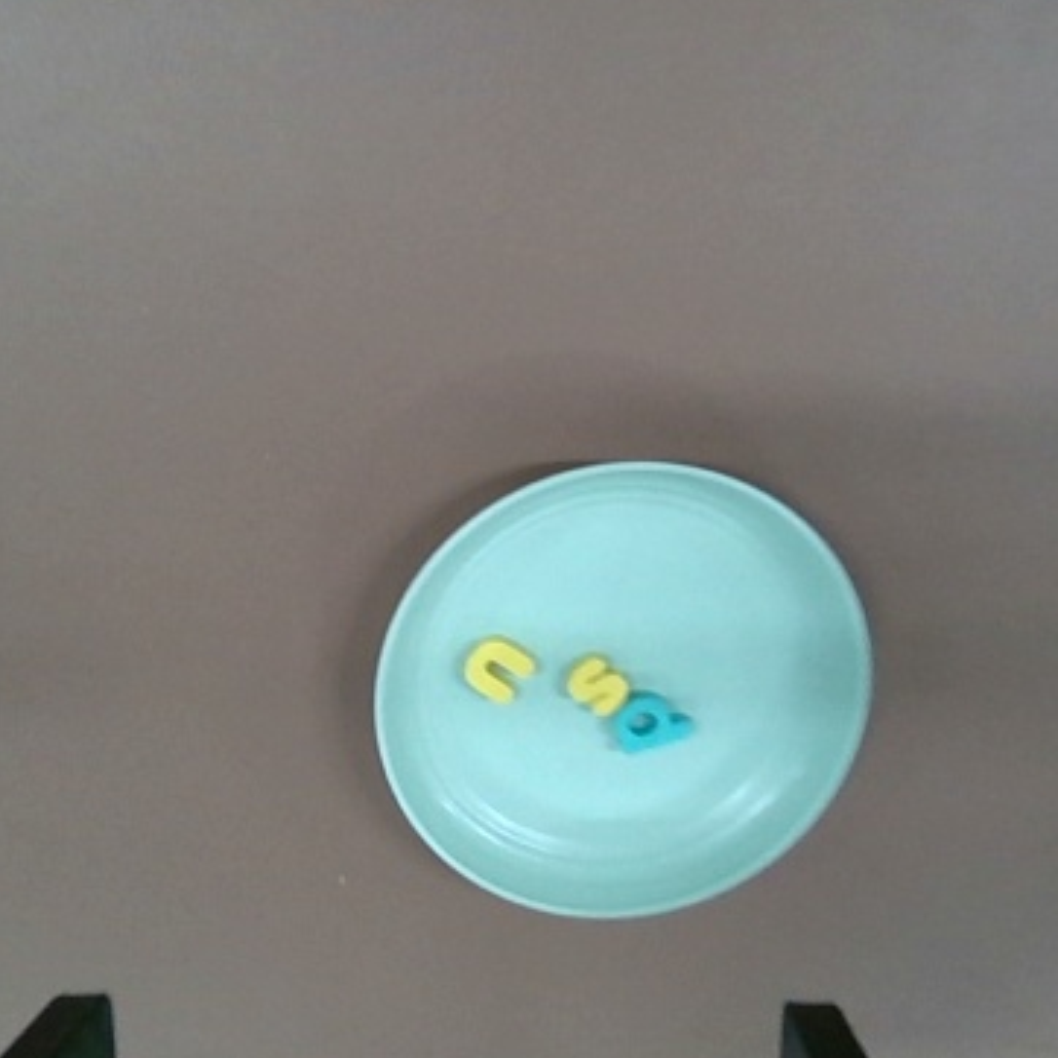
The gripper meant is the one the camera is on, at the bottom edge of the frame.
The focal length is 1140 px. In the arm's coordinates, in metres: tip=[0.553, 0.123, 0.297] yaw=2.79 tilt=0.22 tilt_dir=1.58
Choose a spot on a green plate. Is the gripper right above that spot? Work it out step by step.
Green plate: at (679, 574)
Spot straight below the gripper: (438, 547)
Offset right in the picture ≈ 0.095 m
Offset up in the picture ≈ -0.021 m
Picture right, in the arm's axes = (cos(yaw), sin(yaw)) = (cos(2.79), sin(2.79)) = (-0.939, 0.344)
Picture up, in the arm's axes = (-sin(yaw), cos(yaw)) = (-0.344, -0.939)
Move = offset right × picture right + offset up × picture up = 0.095 × (-0.939, 0.344) + (-0.021) × (-0.344, -0.939) = (-0.082, 0.052) m
New position = tip + move = (0.553, 0.123) + (-0.082, 0.052) = (0.471, 0.175) m
Length of the move = √((-0.082)² + 0.052²) = 0.097 m
Lined up (within 0.02 m)? 0.097 ≥ 0.02, so no
